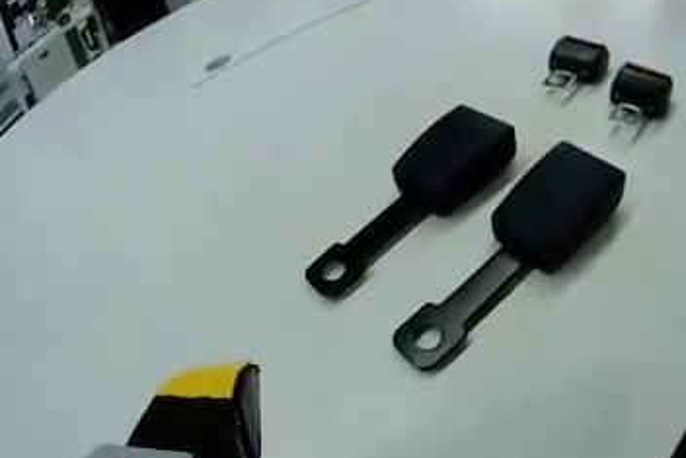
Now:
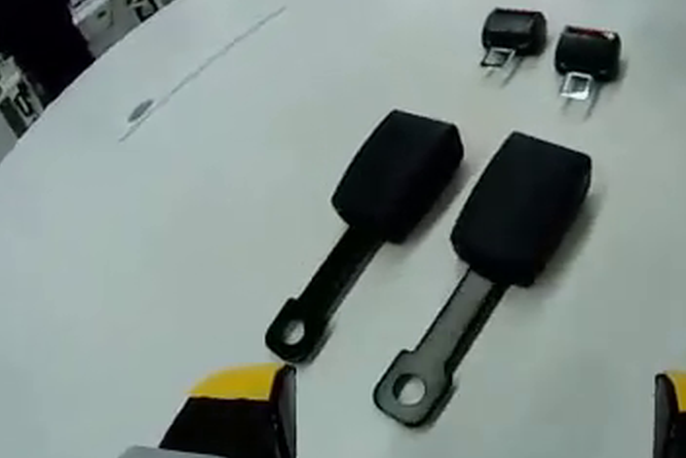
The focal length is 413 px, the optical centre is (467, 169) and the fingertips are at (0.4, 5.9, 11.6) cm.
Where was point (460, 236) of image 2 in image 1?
[499, 220]
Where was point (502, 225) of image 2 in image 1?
[538, 217]
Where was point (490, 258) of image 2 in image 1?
[522, 242]
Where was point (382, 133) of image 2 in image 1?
[447, 122]
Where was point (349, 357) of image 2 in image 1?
[379, 301]
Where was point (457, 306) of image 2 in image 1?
[484, 277]
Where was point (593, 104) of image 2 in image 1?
[639, 134]
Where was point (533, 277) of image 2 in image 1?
[557, 266]
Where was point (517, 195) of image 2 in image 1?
[555, 194]
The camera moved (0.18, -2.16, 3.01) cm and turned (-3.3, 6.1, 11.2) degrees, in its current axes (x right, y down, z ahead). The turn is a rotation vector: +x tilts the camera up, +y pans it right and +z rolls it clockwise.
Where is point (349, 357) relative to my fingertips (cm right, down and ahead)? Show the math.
In image 1: (379, 301)
Lens distortion: too large to triangulate
Depth ≈ 18.3 cm
Right of the camera ≈ -5.8 cm
Down from the camera ≈ 9.3 cm
From the fingertips = (right, down, depth) - fingertips = (-5.8, 9.3, 18.3) - (0.4, 5.9, 11.6) = (-6.2, 3.4, 6.7) cm
Would closing now pinch that exact spot? no
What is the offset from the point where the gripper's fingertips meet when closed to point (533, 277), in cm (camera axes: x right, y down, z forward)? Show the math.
In image 1: (557, 266)
Lens distortion: small
Without the rotation = (557, 266) rotated by (3.3, -6.1, -11.2) degrees = (526, 225)
Shift in y = 225 - 277 = -52 px
Pixels from centre = 225 - 169 = 56 px
Depth = (focal length · move down - pixels from centre · move ahead) / shift = (413 · (-2.16) - 56 · 3.01) / (-52) = (-892.08 - 168.56) / (-52) = -1060.64 / (-52) = 20.4 cm
Right of the camera ≈ 3.4 cm
Down from the camera ≈ 5.6 cm
From the fingertips = (right, down, depth) - fingertips = (3.4, 5.6, 20.4) - (0.4, 5.9, 11.6) = (3.0, -0.3, 8.8) cm
Would closing now pinch that exact spot? no
